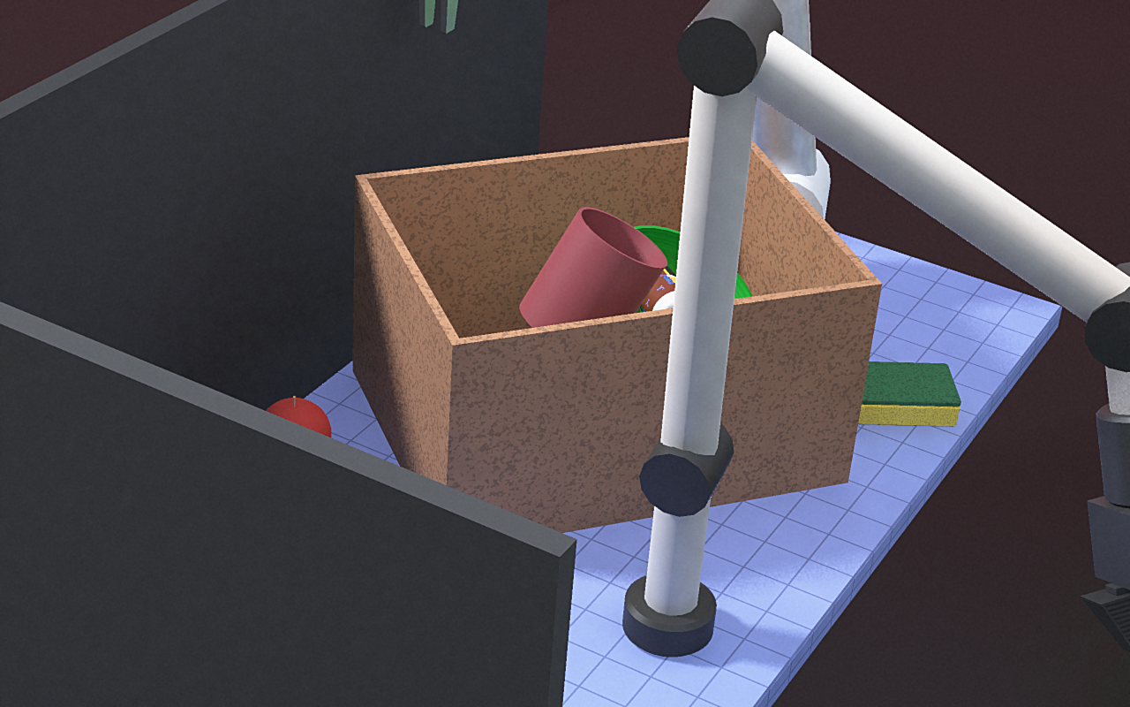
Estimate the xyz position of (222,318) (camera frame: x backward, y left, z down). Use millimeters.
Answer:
(-2097, 337, -34)

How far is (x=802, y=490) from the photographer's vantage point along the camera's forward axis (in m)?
1.997

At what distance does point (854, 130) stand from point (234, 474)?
0.509 metres

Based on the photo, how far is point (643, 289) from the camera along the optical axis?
6.096ft

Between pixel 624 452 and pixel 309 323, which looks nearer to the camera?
pixel 624 452

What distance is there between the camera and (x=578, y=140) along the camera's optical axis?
3.981m

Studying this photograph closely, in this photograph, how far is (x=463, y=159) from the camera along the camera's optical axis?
2433 mm

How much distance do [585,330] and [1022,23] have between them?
3.003m

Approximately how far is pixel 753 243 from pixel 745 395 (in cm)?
25.9

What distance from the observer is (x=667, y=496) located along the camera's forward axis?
1.705 m

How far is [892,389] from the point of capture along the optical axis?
209.7cm

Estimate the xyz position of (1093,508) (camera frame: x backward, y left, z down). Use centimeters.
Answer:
(-162.5, -40.2, 11.8)

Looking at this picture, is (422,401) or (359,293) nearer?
(422,401)

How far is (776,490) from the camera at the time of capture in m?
1.986

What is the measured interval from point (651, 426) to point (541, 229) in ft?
0.964

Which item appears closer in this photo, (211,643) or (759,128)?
(211,643)

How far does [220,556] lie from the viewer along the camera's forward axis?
1.384m

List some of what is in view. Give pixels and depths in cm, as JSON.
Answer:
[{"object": "mug", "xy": [593, 272], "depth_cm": 183.8}]
